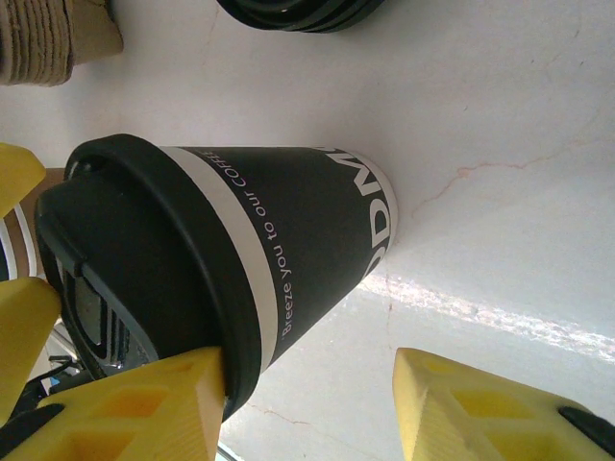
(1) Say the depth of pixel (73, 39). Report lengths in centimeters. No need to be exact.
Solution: 24 centimeters.
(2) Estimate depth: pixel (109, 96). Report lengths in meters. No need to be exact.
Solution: 0.32 meters.
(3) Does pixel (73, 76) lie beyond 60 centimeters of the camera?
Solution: No.
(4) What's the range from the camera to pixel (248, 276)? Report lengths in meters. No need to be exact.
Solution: 0.09 meters.
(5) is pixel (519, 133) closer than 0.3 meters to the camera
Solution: Yes.
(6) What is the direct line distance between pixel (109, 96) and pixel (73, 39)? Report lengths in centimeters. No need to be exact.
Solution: 8 centimeters.
